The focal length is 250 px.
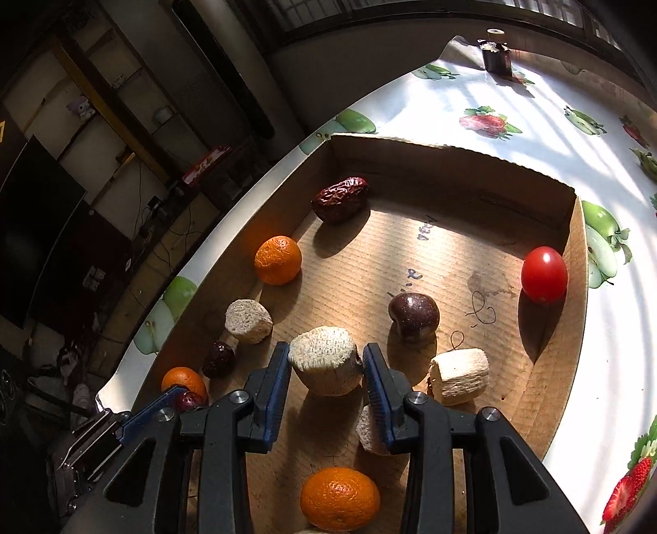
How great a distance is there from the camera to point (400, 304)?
11.7 centimetres

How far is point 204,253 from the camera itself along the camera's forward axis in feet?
0.68

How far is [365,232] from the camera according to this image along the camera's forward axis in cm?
17.1

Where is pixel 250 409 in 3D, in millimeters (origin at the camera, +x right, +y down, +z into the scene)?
(-25, 42, 74)

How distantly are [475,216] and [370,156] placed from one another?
95mm

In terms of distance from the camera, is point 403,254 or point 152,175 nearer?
point 403,254

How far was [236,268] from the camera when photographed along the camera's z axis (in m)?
0.17

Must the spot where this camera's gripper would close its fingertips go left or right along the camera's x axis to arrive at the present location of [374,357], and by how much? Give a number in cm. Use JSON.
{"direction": "right", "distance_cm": 2.0}

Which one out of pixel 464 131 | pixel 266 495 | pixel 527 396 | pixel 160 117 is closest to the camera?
pixel 527 396

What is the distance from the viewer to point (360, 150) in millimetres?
185

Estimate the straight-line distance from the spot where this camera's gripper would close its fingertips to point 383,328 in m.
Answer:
0.03

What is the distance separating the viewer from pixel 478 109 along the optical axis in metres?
0.21

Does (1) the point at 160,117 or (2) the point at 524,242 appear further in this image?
(1) the point at 160,117

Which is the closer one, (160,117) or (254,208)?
(254,208)

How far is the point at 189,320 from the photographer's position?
0.16 m

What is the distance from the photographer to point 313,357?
10.6 centimetres

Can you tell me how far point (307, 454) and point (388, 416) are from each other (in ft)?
0.24

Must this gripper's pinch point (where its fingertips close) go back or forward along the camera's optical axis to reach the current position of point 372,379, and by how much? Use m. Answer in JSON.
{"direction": "back", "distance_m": 0.038}

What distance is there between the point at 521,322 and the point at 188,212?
1.64 meters

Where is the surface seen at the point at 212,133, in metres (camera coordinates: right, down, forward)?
(-0.788, -1.052, 1.413)

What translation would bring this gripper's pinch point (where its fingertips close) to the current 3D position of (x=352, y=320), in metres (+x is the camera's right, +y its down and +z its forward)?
(0.015, -0.015, 0.015)

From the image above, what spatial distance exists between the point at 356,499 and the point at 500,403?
0.08m

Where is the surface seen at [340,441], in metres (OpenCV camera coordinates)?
(0.008, 0.082, 0.112)

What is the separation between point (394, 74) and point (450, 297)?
1414mm

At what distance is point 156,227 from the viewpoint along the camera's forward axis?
1.33m

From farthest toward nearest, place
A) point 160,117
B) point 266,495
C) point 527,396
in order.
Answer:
point 160,117
point 266,495
point 527,396
